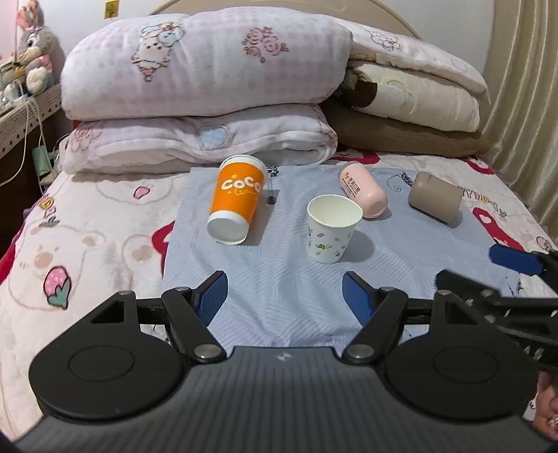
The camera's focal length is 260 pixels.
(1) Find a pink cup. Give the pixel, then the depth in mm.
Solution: column 364, row 190, 429 millimetres
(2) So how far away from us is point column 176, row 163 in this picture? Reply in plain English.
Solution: Somewhere near 518 millimetres.
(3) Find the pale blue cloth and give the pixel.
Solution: column 279, row 296
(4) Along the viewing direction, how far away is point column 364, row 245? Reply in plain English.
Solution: It's roughly 400 millimetres from the lens.
